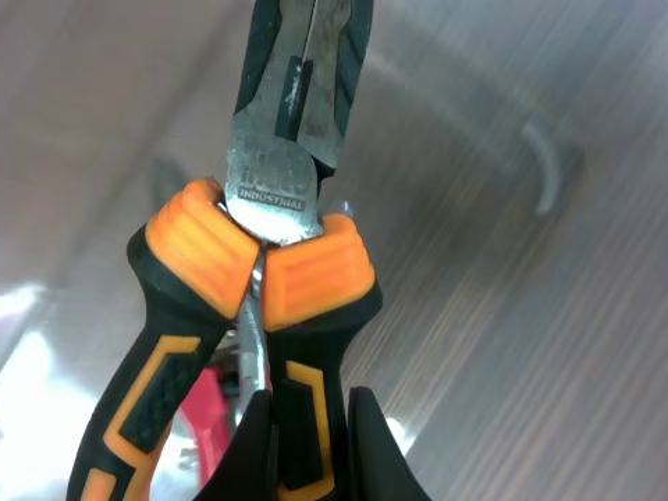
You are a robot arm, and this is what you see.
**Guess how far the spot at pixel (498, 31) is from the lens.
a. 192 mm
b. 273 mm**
a.

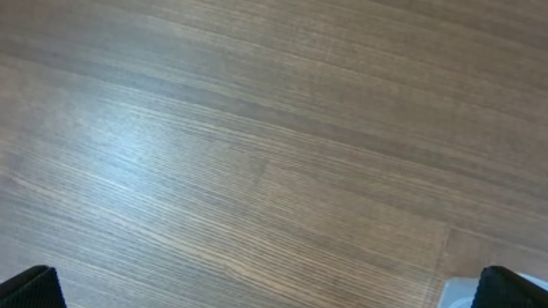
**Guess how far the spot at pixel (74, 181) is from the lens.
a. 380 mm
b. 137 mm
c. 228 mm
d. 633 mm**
a.

